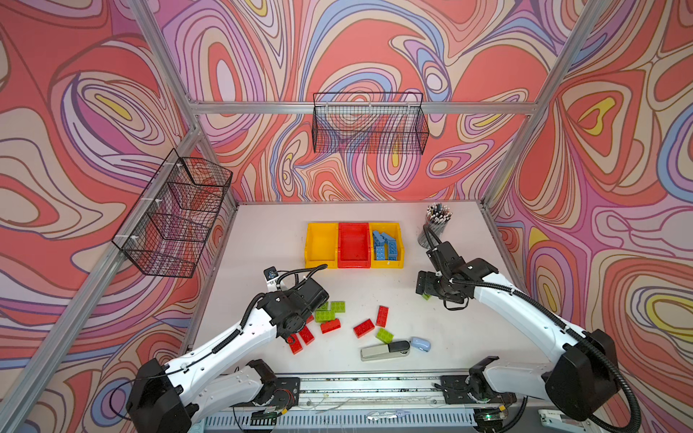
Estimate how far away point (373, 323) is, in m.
0.863
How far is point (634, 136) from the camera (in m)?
0.625
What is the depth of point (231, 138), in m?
1.032
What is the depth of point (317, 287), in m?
0.615
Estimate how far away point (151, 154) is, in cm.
76.3
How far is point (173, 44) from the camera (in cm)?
79.4
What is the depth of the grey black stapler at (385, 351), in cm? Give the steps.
Physical size ≈ 15.3 cm
Opposite edges: (360, 356), (410, 346)
Apparent size = sqrt((410 - 360)^2 + (356 - 346)^2) = 51 px
Focal length ≈ 260 px
Distance = focal length * physical size / apparent size = 260 * 15.3 / 51 = 78.0 cm
